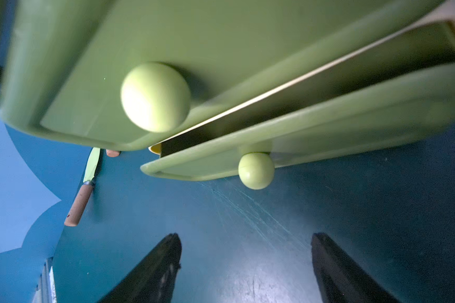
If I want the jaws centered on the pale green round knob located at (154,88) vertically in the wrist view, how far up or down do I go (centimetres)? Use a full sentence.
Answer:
The gripper's vertical error to the pale green round knob located at (154,88), expressed in its own frame, is 7.9 cm up.
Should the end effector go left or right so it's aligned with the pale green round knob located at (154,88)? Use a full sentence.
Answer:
Aligning the TCP with the pale green round knob located at (154,88) requires a shift to the left.
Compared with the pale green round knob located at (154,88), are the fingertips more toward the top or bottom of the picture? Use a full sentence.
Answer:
The fingertips are closer to the bottom edge than the pale green round knob located at (154,88).
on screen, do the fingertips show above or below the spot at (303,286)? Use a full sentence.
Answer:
In the shot, the fingertips are above the spot at (303,286).
